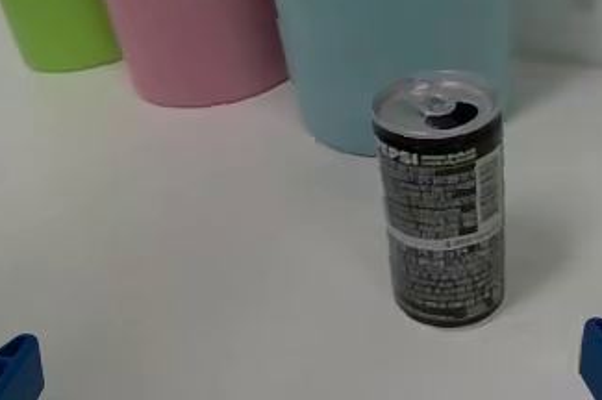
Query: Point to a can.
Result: (x=443, y=197)
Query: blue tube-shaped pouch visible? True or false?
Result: False
